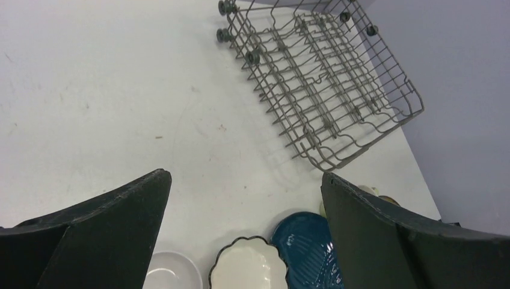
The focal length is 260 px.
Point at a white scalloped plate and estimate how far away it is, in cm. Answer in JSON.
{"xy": [250, 267], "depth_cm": 46.1}
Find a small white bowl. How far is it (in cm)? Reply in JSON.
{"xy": [172, 272], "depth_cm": 40.8}
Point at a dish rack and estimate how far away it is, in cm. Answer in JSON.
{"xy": [337, 91], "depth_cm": 71.8}
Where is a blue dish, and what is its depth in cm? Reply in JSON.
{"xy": [302, 240], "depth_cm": 48.8}
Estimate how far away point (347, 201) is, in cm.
10.6
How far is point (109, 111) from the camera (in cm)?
44.7
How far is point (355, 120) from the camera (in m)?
0.71
